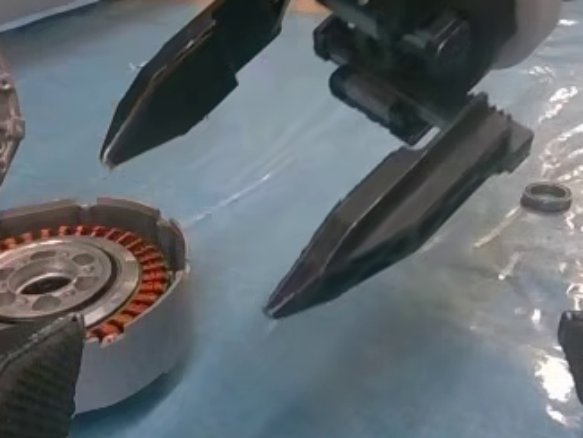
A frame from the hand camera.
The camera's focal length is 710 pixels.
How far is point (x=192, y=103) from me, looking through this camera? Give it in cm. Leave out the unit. 23.7
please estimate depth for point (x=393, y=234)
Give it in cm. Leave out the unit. 18.2
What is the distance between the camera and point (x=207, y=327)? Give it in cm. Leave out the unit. 23.6
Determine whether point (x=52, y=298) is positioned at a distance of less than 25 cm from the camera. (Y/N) Y.
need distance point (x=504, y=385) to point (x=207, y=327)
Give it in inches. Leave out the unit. 3.8
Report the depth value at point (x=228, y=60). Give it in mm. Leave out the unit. 237
